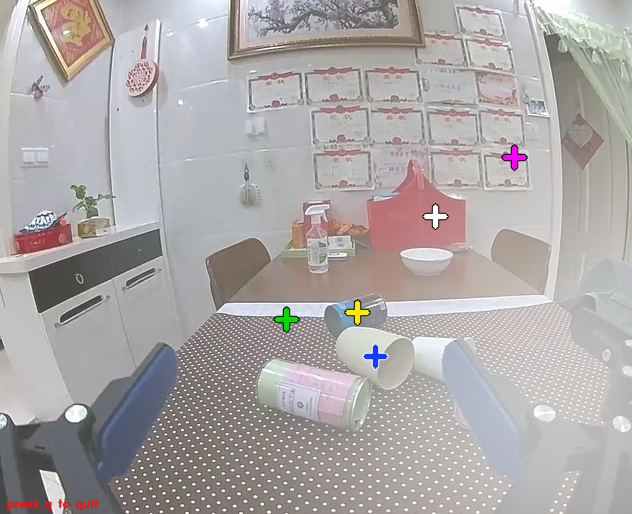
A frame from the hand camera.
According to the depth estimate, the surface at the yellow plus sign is 0.591 m from the camera.
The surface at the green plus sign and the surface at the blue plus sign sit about 0.319 m from each other.
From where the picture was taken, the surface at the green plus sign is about 0.701 m away.
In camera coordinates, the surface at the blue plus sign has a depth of 0.418 m.
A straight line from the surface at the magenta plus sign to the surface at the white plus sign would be 0.621 m long.
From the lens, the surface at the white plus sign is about 1.277 m away.
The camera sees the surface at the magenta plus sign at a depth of 1.363 m.
